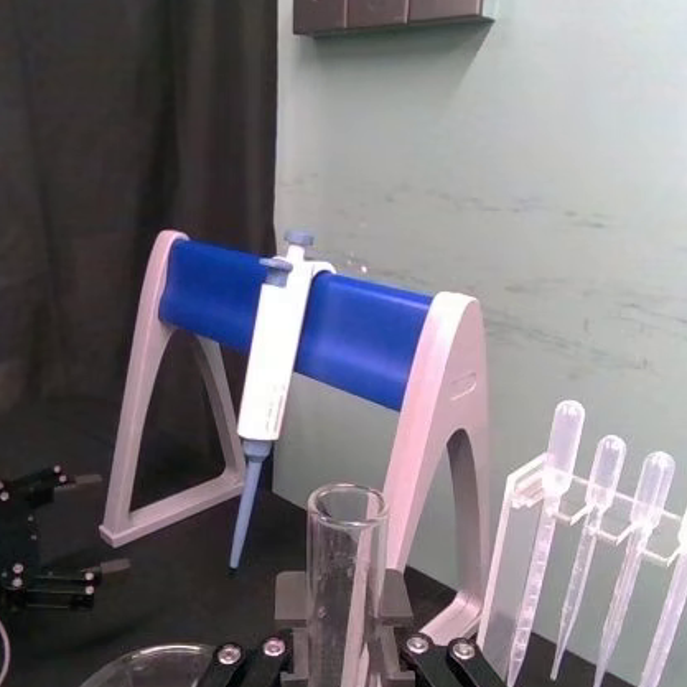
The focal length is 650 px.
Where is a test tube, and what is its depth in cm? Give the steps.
Location: (348, 513)
Edge pixels: (309, 603), (378, 605)
Size in the image = √((378 − 309)² + (605 − 603)²) = 69 px
Actual size ≈ 1.5 cm
Distance from the camera = focal length × actual size / size in the image = 650 × 1.5 / 69 = 14.1 cm
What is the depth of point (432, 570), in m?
0.965
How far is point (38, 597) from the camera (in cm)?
39.8
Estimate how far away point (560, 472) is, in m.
0.345
